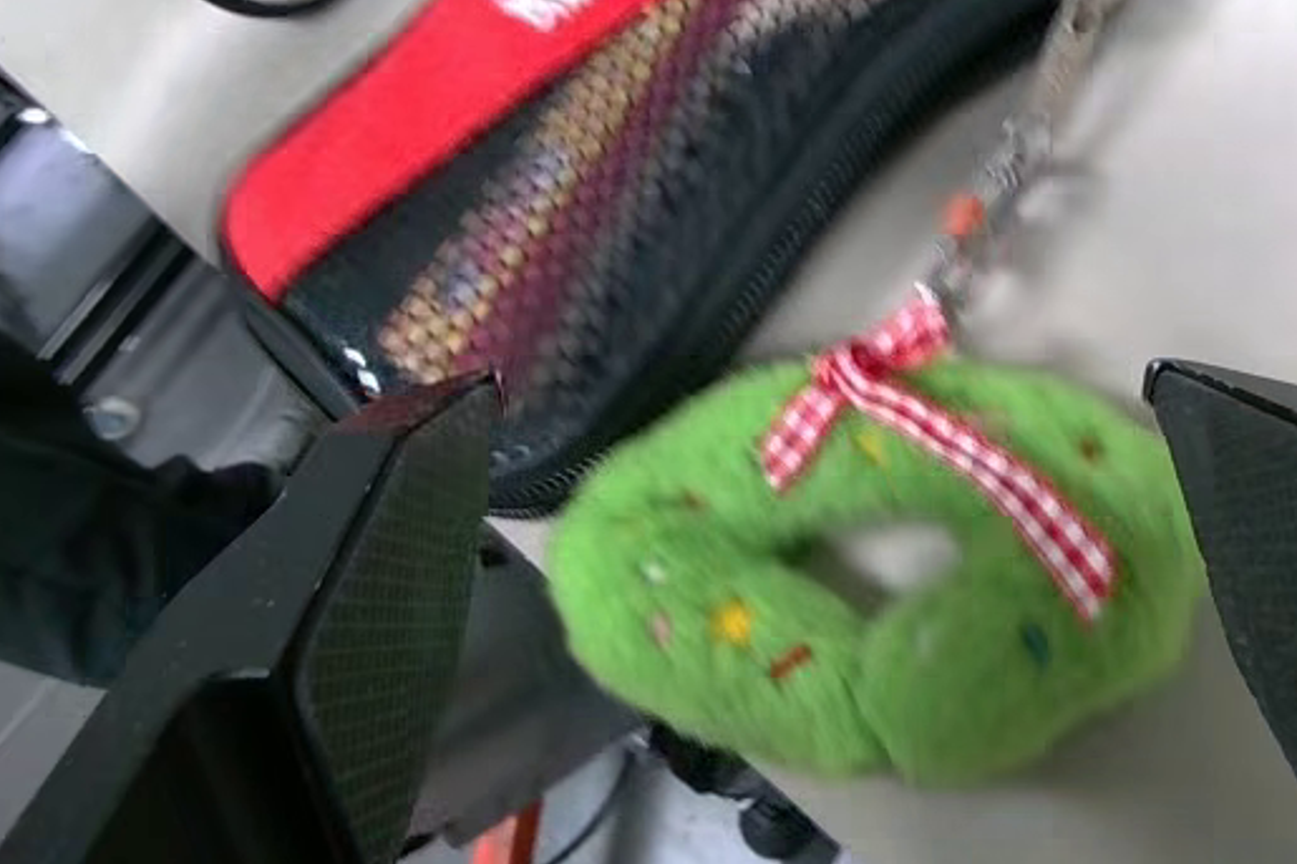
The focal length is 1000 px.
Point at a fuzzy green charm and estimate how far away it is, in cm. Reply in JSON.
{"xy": [950, 686], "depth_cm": 11.6}
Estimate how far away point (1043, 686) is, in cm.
11.4
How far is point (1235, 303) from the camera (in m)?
0.138
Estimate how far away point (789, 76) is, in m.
0.164
